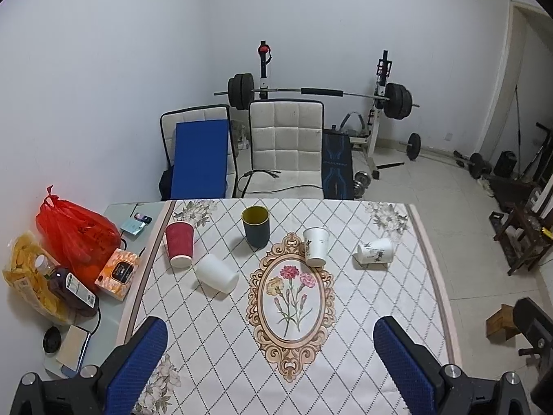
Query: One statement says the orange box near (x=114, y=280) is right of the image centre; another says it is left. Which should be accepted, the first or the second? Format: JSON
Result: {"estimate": "the second"}
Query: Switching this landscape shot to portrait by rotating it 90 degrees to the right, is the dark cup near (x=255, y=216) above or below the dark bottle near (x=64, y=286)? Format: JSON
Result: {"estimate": "below"}
